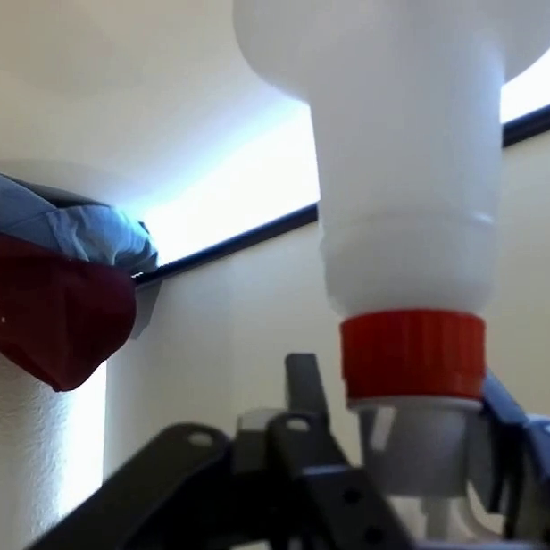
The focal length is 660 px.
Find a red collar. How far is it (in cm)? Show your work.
Location: (412, 356)
Opposite edges: (342, 358), (484, 353)
Size in the image = √((484 − 342)² + (358 − 353)²) = 142 px
Actual size ≈ 3.2 cm
Depth = focal length × actual size ÷ size in the image = 660 × 3.2 ÷ 142 = 14.9 cm
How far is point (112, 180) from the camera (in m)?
0.626
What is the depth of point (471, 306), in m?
0.149
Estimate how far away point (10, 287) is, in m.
0.630
